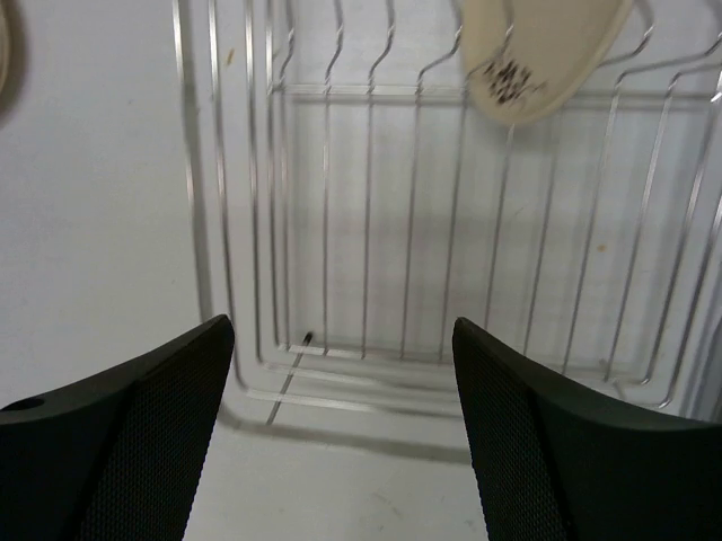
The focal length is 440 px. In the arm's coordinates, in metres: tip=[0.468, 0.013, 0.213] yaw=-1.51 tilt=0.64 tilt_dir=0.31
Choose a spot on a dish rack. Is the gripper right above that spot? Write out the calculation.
Dish rack: pixel (407, 214)
Going straight down, the gripper lands at: (400, 231)
Error right in the image ≈ 0.006 m
Error up in the image ≈ 0.014 m
Image right, in the arm's axes = (cos(yaw), sin(yaw)) = (cos(-1.51), sin(-1.51)) = (0.061, -0.998)
Image up, in the arm's axes = (-sin(yaw), cos(yaw)) = (0.998, 0.061)
Move = error right · image right + error up · image up = 0.006 · (0.061, -0.998) + 0.014 · (0.998, 0.061) = (0.014, -0.005) m
Goal = tip + move = (0.468, 0.013) + (0.014, -0.005) = (0.482, 0.008) m
Distance to move = √(0.014² + (-0.005)²) = 0.015 m
Lined up (within 0.02 m)? 0.015 < 0.02, so yes
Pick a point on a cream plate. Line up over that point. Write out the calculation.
Cream plate: pixel (562, 38)
Going straight down, the gripper lands at: (400, 231)
Error right in the image ≈ 0.083 m
Error up in the image ≈ 0.111 m
Image right, in the arm's axes = (cos(yaw), sin(yaw)) = (cos(-1.51), sin(-1.51)) = (0.061, -0.998)
Image up, in the arm's axes = (-sin(yaw), cos(yaw)) = (0.998, 0.061)
Move = error right · image right + error up · image up = 0.083 · (0.061, -0.998) + 0.111 · (0.998, 0.061) = (0.116, -0.076) m
Goal = tip + move = (0.468, 0.013) + (0.116, -0.076) = (0.584, -0.063) m
Distance to move = √(0.116² + (-0.076)²) = 0.139 m
Lined up before moving (within 0.02 m)? 0.139 ≥ 0.02, so no
